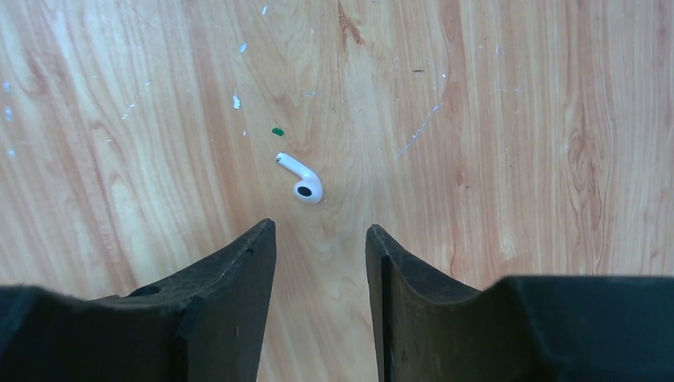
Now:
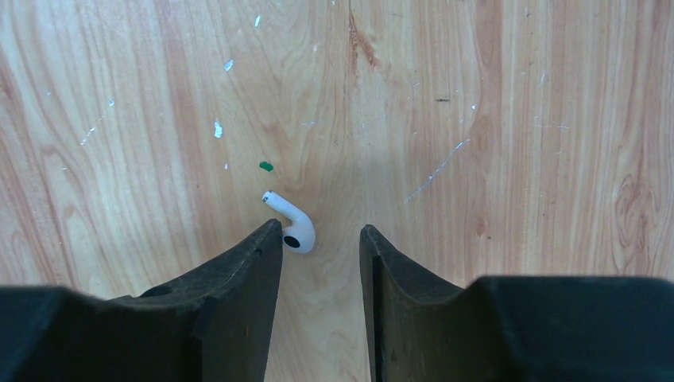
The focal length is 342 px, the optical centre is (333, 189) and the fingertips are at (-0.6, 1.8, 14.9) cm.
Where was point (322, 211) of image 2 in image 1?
[326, 168]
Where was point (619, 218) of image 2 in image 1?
[572, 166]
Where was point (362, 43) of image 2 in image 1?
[350, 26]
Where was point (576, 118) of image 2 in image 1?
[527, 82]
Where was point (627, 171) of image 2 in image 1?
[573, 125]
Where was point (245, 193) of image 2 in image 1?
[261, 156]
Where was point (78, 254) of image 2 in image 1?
[121, 216]
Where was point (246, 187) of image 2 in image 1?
[262, 150]
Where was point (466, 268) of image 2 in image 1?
[450, 215]
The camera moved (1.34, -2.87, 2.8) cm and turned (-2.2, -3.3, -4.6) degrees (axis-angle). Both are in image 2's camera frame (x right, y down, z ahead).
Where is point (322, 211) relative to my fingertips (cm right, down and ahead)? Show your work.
Match in image 1: (326, 168)
Lens distortion: small
Corrected for the turn = (326, 168) rotated by (2.2, 3.3, 4.6) degrees = (348, 155)
Shift in y = 155 − 211 = -56 px
Pixels from centre = 155 − 189 = -34 px
Depth = (focal length × move down − pixels from centre × move ahead) ÷ shift = (342 × (-2.87) − (-34) × 2.8) ÷ (-56) = (-981.54 − (-95.2)) ÷ (-56) = -886.34 ÷ (-56) = 15.8 cm
Right of the camera = (x − centre x) × depth ÷ focal length = (322 − 333) × 15.8 ÷ 342 = -0.5 cm
Down from the camera = (y − centre y) × depth ÷ focal length = (211 − 189) × 15.8 ÷ 342 = 1.0 cm
From the fingertips = (right, down, depth) − fingertips = (-0.5, 1.0, 15.8) − (-0.6, 1.8, 14.9) = (0.1, -0.8, 0.9) cm
Between the fingers? maybe
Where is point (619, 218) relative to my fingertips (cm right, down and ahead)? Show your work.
Match in image 1: (572, 166)
Lens distortion: small
Corrected for the turn = (572, 166) rotated by (2.2, 3.3, 4.6) degrees = (605, 172)
Shift in y = 172 − 218 = -46 px
Pixels from centre = 172 − 189 = -17 px
Depth = (focal length × move down − pixels from centre × move ahead) ÷ shift = (342 × (-2.87) − (-17) × 2.8) ÷ (-46) = (-981.54 − (-47.6)) ÷ (-46) = -933.94 ÷ (-46) = 20.3 cm
Right of the camera ≈ 17.2 cm
Down from the camera ≈ 1.8 cm
From the fingertips = (right, down, depth) − fingertips = (17.2, 1.8, 20.3) − (-0.6, 1.8, 14.9) = (17.8, 0.0, 5.4) cm
Between the fingers? no
